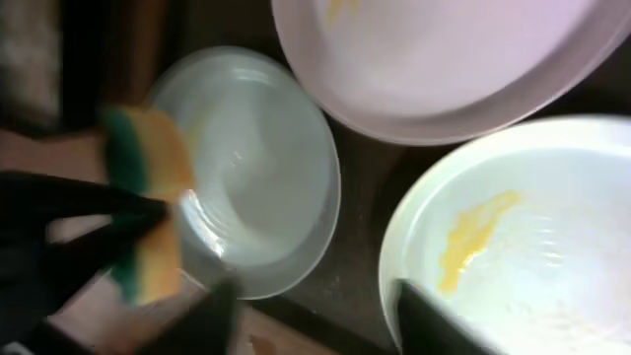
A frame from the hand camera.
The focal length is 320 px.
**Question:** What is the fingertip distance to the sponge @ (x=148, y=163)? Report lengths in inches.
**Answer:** ~5.5 in

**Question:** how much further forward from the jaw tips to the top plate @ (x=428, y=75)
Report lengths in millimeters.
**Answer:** ~133 mm

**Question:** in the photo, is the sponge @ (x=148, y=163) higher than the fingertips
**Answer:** Yes

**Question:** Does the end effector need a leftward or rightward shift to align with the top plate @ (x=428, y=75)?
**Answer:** Right

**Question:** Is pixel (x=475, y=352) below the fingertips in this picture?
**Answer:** Yes

